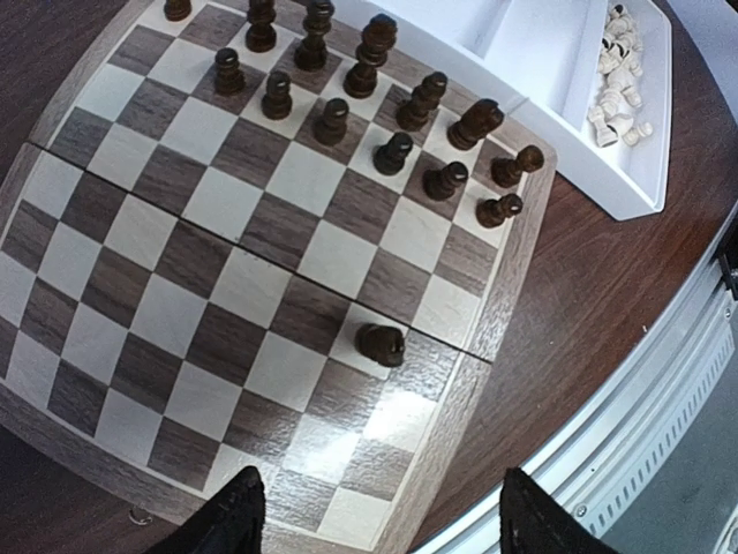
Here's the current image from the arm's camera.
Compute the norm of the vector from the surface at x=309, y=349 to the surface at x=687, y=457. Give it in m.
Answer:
0.388 m.
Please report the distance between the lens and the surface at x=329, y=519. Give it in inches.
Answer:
6.8 in.
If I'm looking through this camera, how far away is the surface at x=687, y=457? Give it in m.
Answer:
0.283 m.
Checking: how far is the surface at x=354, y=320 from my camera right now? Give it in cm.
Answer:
18.2 cm.
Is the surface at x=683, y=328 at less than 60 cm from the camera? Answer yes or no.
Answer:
Yes.
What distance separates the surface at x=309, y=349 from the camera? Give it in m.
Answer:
0.176 m.
